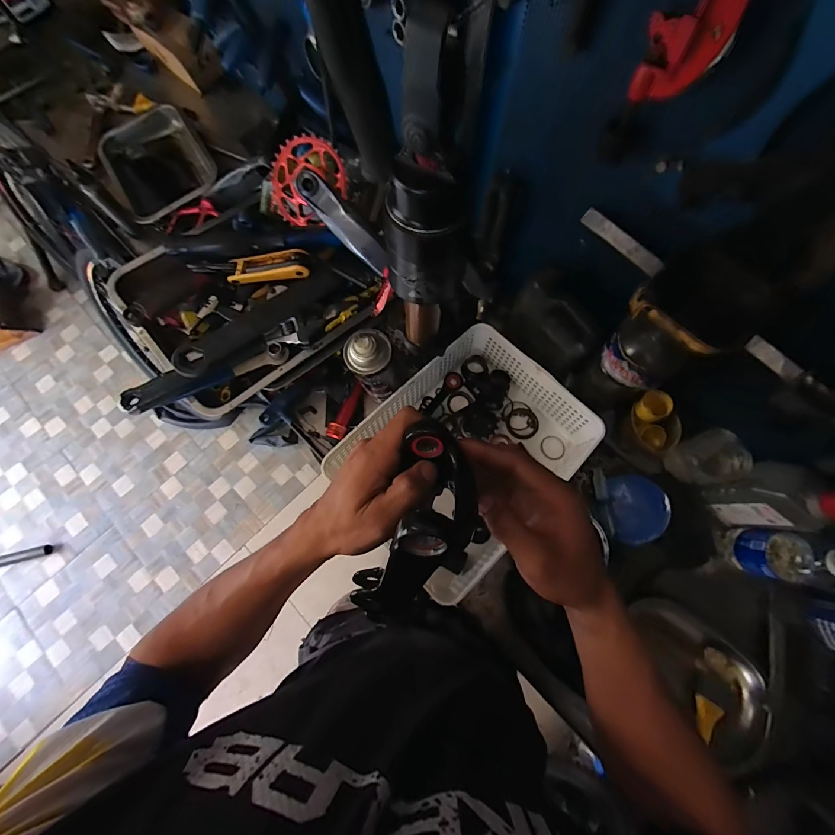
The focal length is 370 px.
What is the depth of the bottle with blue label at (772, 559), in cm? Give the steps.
Opposite edges: (723, 549), (834, 564)
Real size ≈ 14.3 cm
Apparent size = sqrt((834 - 723)^2 + (564 - 549)^2) = 112 px
Distance = focal length * real size / apparent size = 370 * 14.3 / 112 = 47.2 cm
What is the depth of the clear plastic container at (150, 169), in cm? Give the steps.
Opposite edges: (134, 118), (182, 205)
Real size ≈ 21.0 cm
Apparent size = sqrt((182 - 134)^2 + (205 - 118)^2) = 99 px
Distance = focal length * real size / apparent size = 370 * 21.0 / 99 = 78.5 cm
